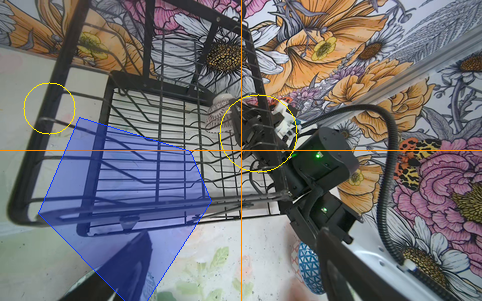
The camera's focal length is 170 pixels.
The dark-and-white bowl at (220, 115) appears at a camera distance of 13.6 inches.
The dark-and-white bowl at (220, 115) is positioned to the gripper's left.
